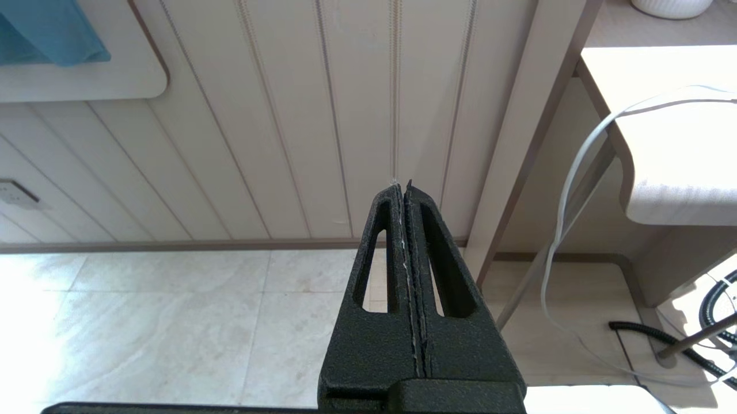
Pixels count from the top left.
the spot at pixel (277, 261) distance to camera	1.013 m.
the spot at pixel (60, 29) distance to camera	0.530 m.
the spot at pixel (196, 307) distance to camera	0.953 m.
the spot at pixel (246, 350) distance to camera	0.890 m.
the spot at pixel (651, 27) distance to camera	0.440 m.
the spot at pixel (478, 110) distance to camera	0.684 m.
